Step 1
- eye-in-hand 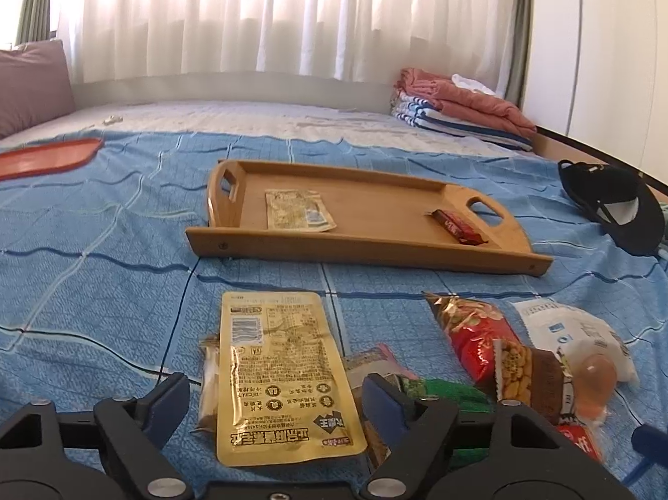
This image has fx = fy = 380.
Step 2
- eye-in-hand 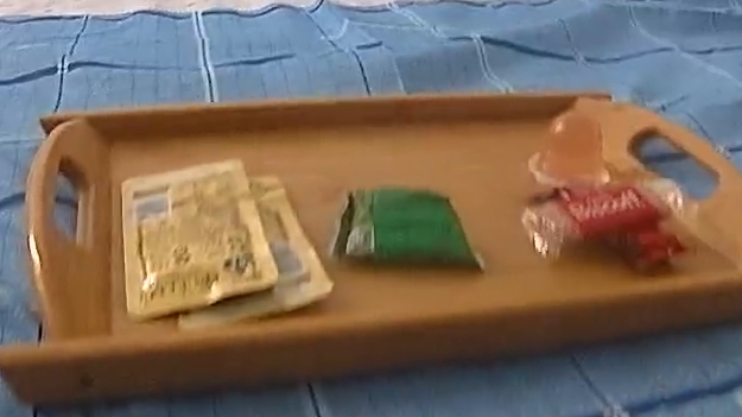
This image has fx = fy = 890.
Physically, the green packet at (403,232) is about fifty-seven millimetres in length.
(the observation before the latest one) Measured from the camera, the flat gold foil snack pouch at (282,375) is one hundred eighty millimetres away.
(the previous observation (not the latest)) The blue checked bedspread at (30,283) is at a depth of two hundred fifty millimetres.
